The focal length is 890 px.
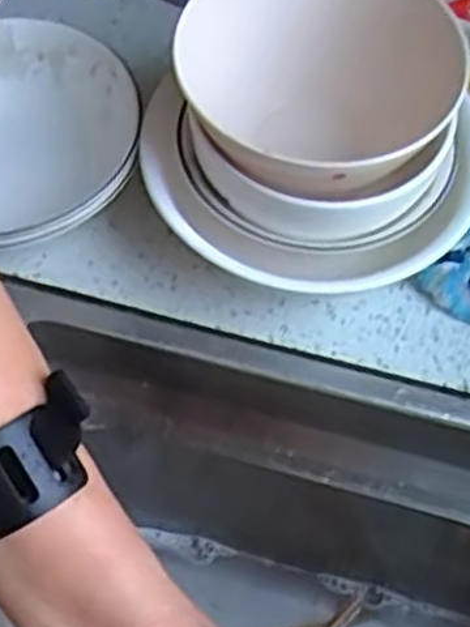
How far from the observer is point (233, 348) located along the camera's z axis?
44.4 centimetres

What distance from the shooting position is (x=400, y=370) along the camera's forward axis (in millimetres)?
438

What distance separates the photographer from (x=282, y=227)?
16.17 inches

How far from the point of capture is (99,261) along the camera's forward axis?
1.525 feet

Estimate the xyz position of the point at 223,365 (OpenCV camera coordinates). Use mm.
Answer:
(-5, 25, 442)

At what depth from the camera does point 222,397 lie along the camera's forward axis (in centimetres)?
46.4

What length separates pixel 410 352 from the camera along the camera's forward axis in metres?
0.443

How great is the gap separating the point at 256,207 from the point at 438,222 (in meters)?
0.086

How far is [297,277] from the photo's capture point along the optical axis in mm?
399

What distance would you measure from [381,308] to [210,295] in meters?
0.088

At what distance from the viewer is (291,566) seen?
2.006ft

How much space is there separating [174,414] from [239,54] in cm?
19.0

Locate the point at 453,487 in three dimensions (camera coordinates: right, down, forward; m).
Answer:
(0.113, 0.089, 0.459)

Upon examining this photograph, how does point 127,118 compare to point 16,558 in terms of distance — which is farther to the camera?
point 127,118

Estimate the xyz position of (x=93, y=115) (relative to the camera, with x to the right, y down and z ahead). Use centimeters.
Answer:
(-7.7, -10.8, 47.7)

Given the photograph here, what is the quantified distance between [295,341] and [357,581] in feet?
0.772

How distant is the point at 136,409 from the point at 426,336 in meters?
0.159

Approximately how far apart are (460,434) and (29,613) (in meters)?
0.214

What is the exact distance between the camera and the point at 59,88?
479 millimetres
